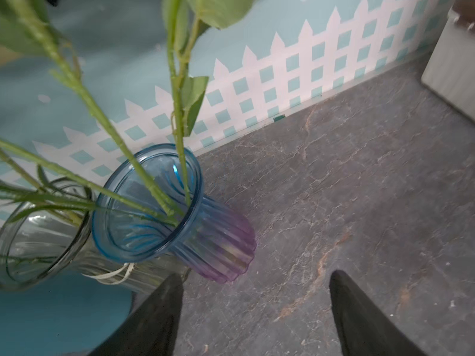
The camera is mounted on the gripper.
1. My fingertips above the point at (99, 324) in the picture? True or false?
True.
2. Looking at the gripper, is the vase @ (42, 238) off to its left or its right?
Left for the vase @ (42, 238).
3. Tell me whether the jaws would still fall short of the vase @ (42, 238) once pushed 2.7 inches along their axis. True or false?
true
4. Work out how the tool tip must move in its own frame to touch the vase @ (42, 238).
Go 8.5 inches left, 2.3 inches down and 3.5 inches forward.
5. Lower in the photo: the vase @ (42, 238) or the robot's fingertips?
In the photo, the robot's fingertips appear lower than the vase @ (42, 238).
